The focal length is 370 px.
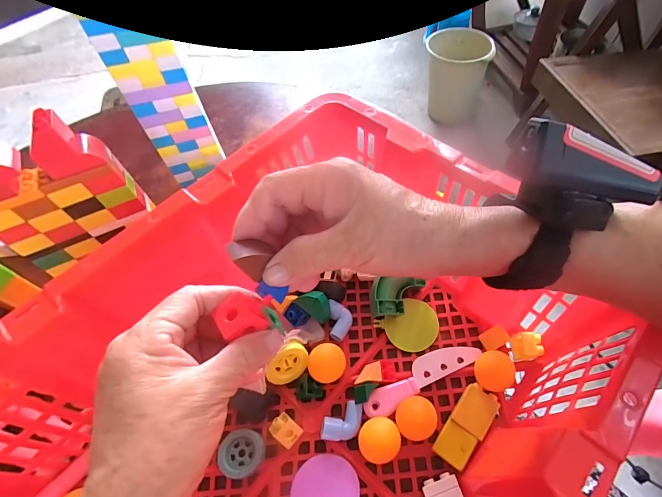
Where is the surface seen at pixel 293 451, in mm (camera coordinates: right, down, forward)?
(-32, 185, 345)

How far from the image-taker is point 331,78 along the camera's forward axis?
154.7 cm

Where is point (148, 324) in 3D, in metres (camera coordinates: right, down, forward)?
(-0.089, 0.038, 0.196)

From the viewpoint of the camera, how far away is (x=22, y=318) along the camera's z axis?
28.7cm

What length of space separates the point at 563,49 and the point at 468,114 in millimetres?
406

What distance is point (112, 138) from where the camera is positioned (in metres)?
0.659

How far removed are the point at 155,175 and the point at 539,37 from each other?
1.126 meters

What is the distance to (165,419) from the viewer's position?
174mm

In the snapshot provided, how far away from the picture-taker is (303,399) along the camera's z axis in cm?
37.0

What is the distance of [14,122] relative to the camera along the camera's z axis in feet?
5.137

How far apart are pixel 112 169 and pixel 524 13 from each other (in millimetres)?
1615

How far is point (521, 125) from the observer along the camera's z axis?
119.1 cm

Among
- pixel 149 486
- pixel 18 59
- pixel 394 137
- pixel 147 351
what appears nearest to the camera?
pixel 149 486

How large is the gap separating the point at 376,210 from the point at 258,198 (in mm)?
67

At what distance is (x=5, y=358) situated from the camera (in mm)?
284

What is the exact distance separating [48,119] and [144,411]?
0.300m

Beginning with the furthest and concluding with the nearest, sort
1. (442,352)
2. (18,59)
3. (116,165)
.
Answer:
(18,59), (116,165), (442,352)

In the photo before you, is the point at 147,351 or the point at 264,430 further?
the point at 264,430

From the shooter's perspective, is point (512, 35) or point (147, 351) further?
point (512, 35)

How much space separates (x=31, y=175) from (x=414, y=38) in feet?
5.379

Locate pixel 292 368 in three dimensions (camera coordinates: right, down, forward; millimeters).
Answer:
(-36, 120, 379)

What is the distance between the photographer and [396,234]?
0.188 meters
